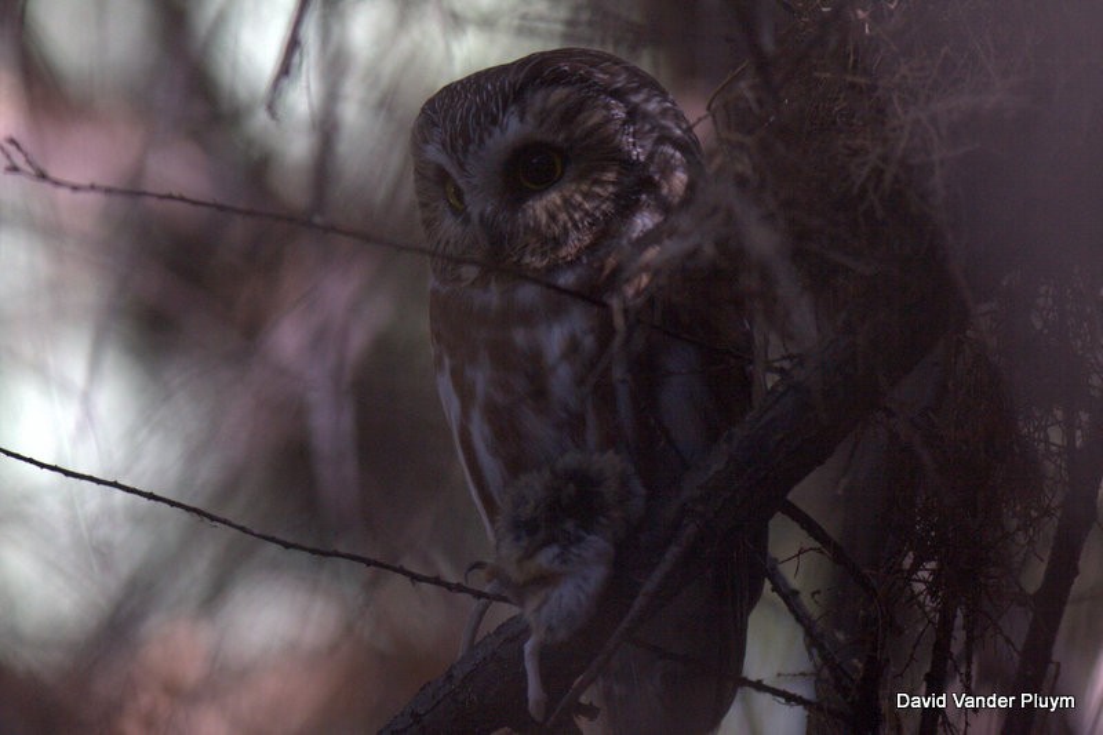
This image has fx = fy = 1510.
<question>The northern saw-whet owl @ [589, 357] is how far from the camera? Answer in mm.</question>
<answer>roughly 427 mm</answer>
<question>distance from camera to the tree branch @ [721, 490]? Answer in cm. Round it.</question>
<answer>roughly 35 cm</answer>
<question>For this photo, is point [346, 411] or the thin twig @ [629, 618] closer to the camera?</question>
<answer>the thin twig @ [629, 618]</answer>
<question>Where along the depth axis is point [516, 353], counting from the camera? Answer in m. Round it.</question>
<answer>roughly 0.44 m</answer>
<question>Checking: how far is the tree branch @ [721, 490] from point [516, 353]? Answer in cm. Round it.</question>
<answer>roughly 11 cm</answer>
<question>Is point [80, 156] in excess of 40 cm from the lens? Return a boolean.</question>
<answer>true</answer>
